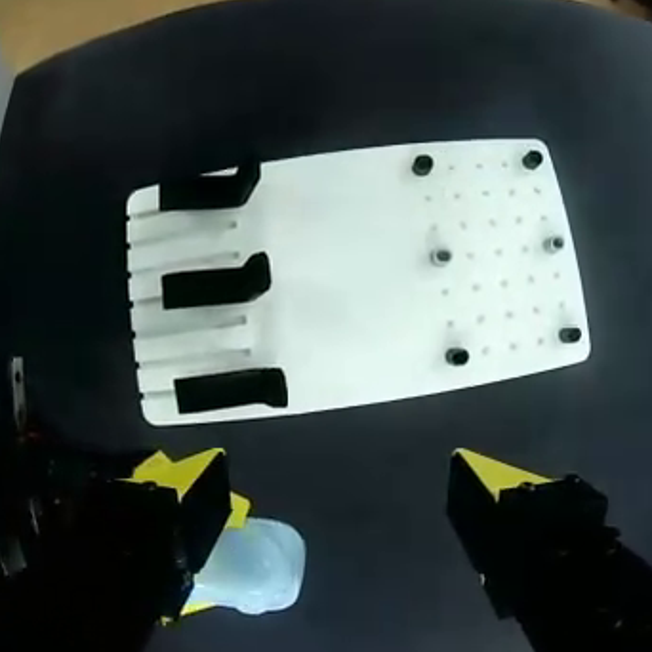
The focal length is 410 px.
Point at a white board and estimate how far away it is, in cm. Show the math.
Position in the image: (361, 317)
Endpoints: (335, 152), (369, 402)
Size in the image = √((369 - 335)² + (402 - 152)²) = 252 px
Actual size ≈ 15.8 cm
Distance = focal length · actual size / size in the image = 410 · 15.8 / 252 = 25.7 cm
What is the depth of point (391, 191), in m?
0.245
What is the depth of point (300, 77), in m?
0.254
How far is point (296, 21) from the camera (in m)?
0.260
